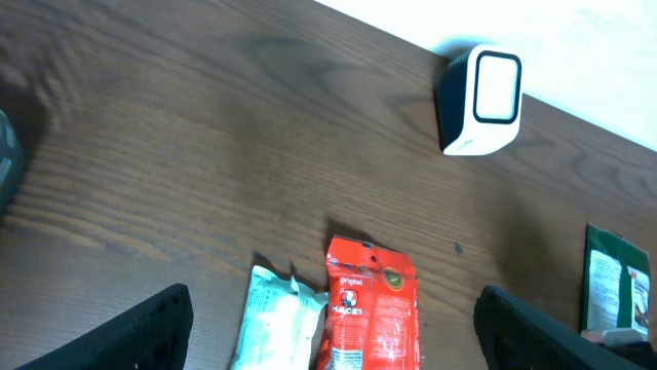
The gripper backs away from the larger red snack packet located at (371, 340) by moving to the left.
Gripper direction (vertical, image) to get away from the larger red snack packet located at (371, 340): up.
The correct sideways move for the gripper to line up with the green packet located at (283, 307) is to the left.
